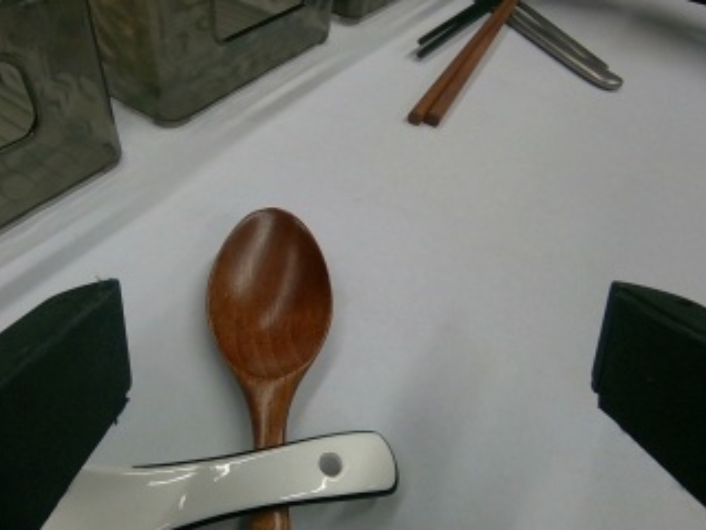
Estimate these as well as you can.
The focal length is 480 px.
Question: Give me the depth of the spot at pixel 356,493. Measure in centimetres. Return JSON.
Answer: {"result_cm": 12.4}

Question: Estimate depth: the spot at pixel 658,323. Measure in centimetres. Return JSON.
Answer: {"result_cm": 7.6}

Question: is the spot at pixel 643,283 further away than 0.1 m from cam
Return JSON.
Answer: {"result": true}

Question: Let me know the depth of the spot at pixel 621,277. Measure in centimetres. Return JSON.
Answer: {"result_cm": 21.4}

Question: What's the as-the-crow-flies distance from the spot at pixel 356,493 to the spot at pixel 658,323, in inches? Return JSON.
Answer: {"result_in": 3.3}

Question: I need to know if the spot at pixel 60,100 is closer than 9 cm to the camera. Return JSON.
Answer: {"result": false}

